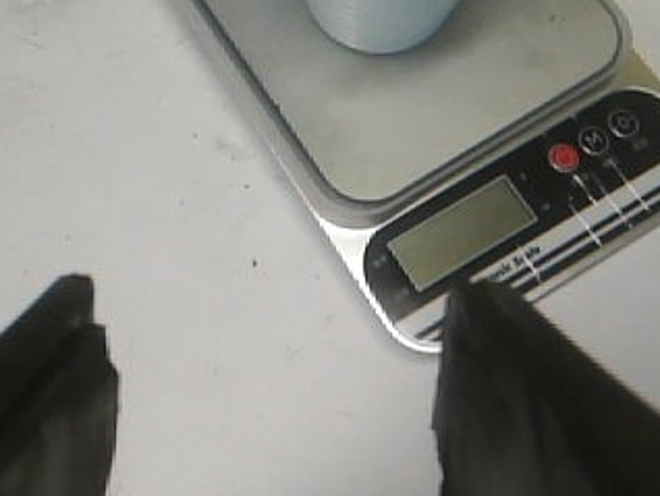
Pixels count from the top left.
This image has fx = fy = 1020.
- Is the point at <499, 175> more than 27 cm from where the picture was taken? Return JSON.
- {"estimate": true}
